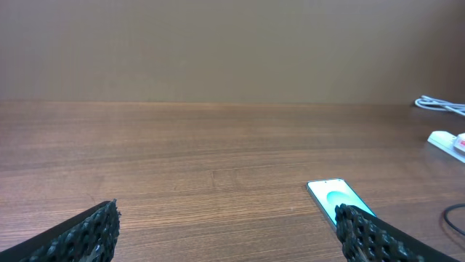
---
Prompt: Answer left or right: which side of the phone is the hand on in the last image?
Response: left

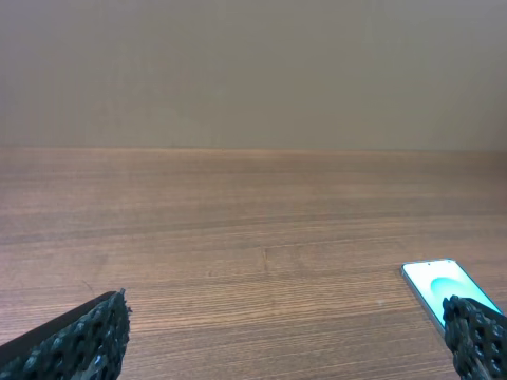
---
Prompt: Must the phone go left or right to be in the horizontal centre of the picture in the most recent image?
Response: left

